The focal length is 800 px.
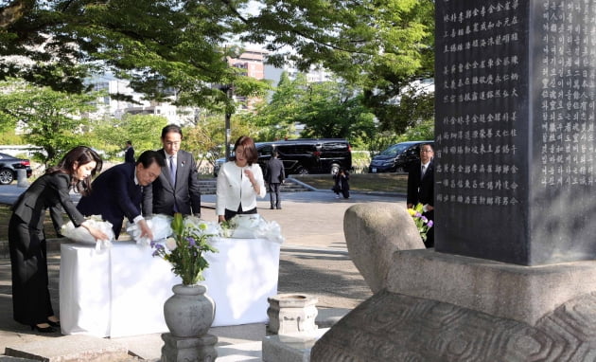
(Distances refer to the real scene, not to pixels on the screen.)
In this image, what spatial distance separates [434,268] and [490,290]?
0.48 meters

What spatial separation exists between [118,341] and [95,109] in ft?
101

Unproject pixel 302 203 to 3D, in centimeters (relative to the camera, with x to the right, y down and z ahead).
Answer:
(14, 72, 2567)

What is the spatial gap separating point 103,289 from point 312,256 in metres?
6.09

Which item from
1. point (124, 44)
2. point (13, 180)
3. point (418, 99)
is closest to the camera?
point (124, 44)

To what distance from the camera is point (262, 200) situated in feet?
87.4

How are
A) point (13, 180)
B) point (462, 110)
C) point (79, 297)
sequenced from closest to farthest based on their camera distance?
point (462, 110)
point (79, 297)
point (13, 180)

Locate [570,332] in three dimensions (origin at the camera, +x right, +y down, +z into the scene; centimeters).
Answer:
(139, 77, 405)

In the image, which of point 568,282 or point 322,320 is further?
point 322,320

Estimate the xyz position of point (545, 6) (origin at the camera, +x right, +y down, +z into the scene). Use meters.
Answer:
(1.37, -0.97, 4.42)

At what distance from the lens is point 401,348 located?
4.57m

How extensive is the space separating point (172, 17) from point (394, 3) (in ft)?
12.0

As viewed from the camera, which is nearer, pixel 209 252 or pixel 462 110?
pixel 462 110

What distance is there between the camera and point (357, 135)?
48844 mm

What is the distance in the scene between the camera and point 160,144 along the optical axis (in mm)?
58406

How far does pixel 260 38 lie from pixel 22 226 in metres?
6.50

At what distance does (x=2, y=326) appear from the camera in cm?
777

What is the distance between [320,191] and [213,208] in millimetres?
7534

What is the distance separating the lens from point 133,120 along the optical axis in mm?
53156

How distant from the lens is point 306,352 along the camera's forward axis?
586 centimetres

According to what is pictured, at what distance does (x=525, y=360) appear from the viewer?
401 centimetres

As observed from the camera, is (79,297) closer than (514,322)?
No

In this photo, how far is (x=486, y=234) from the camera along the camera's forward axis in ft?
15.5
